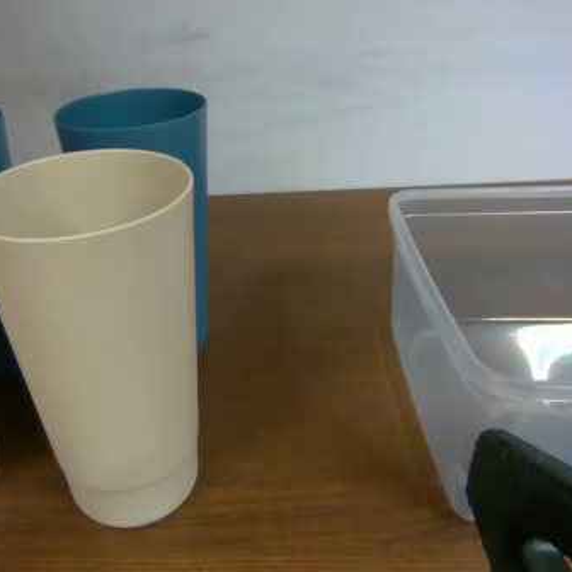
Which side of the fingers is the blue cup near [109, 114] on, and how far over in mm? Roughly is fine. left by 63mm
With 400mm more along my pointing direction, would I still be short of the blue cup near [109, 114]? Write 1 for yes and 0 for no. 0
